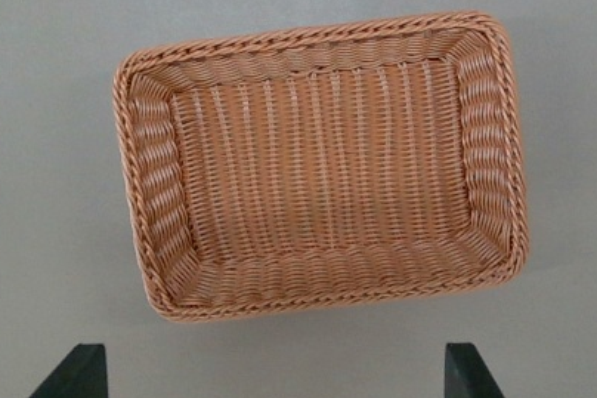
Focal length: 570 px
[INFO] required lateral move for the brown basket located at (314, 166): Right
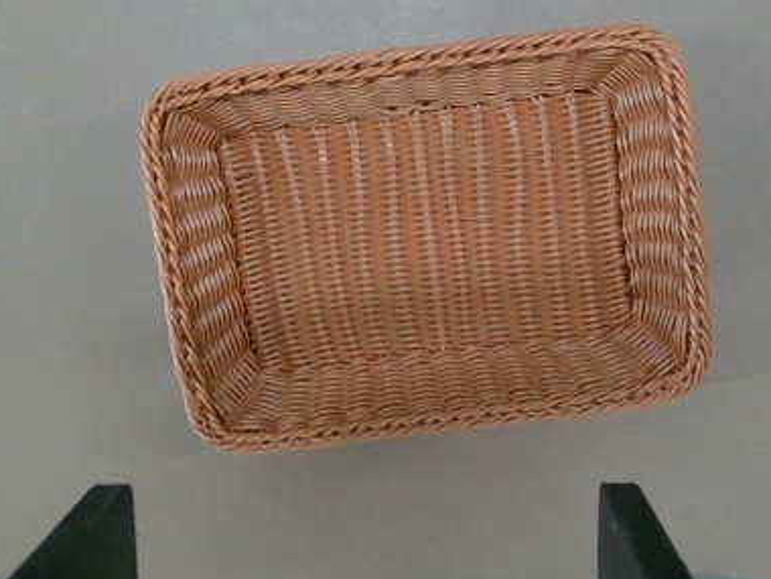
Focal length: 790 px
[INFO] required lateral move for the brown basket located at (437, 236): Right
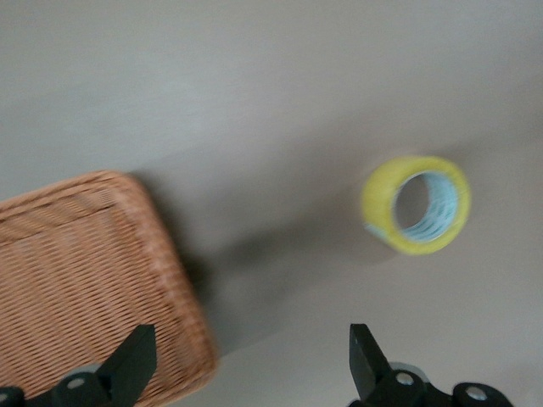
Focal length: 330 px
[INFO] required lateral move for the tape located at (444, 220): Right
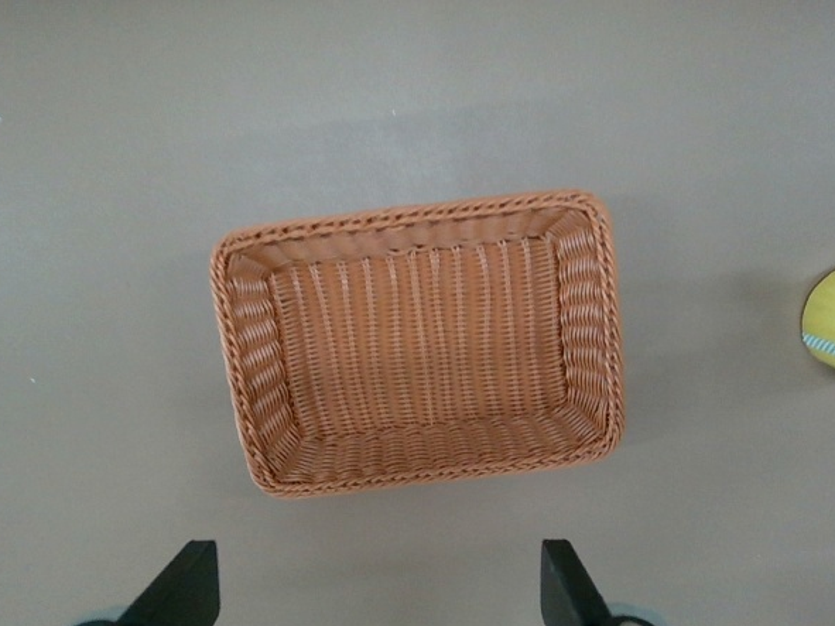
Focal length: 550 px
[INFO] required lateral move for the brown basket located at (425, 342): Right
